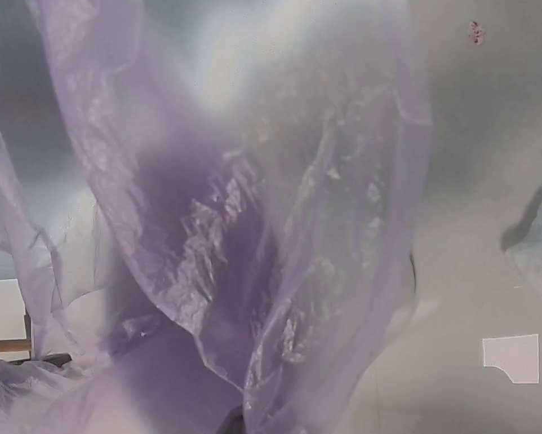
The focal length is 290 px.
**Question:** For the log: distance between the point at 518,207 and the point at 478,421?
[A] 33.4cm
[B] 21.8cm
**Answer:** B

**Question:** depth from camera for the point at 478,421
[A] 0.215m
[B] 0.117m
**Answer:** A

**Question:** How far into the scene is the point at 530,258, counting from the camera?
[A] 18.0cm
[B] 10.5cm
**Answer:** A

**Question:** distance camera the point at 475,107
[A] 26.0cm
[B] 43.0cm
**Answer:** A

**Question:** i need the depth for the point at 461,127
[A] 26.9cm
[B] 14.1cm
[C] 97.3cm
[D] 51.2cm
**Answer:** A

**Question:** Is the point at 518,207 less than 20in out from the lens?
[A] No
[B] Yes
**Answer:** B

